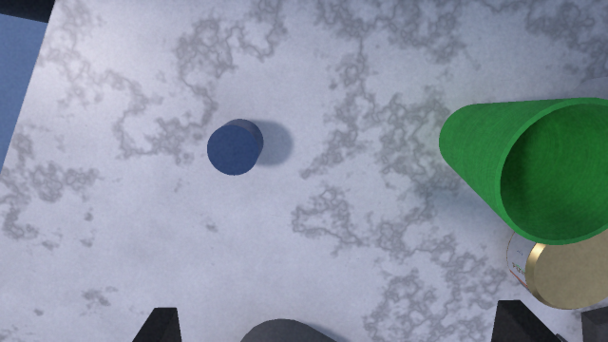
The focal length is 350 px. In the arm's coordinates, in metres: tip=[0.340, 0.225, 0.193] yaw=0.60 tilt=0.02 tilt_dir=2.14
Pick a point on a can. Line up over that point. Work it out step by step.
Can: pixel (561, 270)
Spot straight below the gripper: (314, 171)
Offset right in the image ≈ 0.197 m
Offset up in the image ≈ -0.077 m
Image right, in the arm's axes = (cos(yaw), sin(yaw)) = (cos(0.60), sin(0.60)) = (0.825, 0.565)
Image up, in the arm's axes = (-sin(yaw), cos(yaw)) = (-0.565, 0.825)
Move = offset right × image right + offset up × image up = 0.197 × (0.825, 0.565) + (-0.077) × (-0.565, 0.825) = (0.206, 0.048) m
Goal = tip + move = (0.340, 0.225) + (0.206, 0.048) = (0.546, 0.273) m
Distance to move = √(0.206² + 0.048²) = 0.212 m
Already lined up (within 0.02 m)? 0.212 ≥ 0.02, so no
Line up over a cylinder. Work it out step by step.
Cylinder: pixel (235, 146)
Spot straight below the gripper: (314, 171)
Offset right in the image ≈ -0.057 m
Offset up in the image ≈ 0.030 m
Image right, in the arm's axes = (cos(yaw), sin(yaw)) = (cos(0.60), sin(0.60)) = (0.825, 0.565)
Image up, in the arm's axes = (-sin(yaw), cos(yaw)) = (-0.565, 0.825)
Move = offset right × image right + offset up × image up = -0.057 × (0.825, 0.565) + 0.030 × (-0.565, 0.825) = (-0.064, -0.007) m
Goal = tip + move = (0.340, 0.225) + (-0.064, -0.007) = (0.276, 0.218) m
Distance to move = √((-0.064)² + (-0.007)²) = 0.064 m
Already lined up (within 0.02 m)? 0.064 ≥ 0.02, so no
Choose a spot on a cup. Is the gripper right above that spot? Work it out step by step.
Cup: pixel (538, 166)
Spot straight below the gripper: (314, 171)
Offset right in the image ≈ 0.157 m
Offset up in the image ≈ 0.012 m
Image right, in the arm's axes = (cos(yaw), sin(yaw)) = (cos(0.60), sin(0.60)) = (0.825, 0.565)
Image up, in the arm's axes = (-sin(yaw), cos(yaw)) = (-0.565, 0.825)
Move = offset right × image right + offset up × image up = 0.157 × (0.825, 0.565) + 0.012 × (-0.565, 0.825) = (0.123, 0.099) m
Goal = tip + move = (0.340, 0.225) + (0.123, 0.099) = (0.463, 0.324) m
Distance to move = √(0.123² + 0.099²) = 0.158 m
Lined up (within 0.02 m)? 0.158 ≥ 0.02, so no
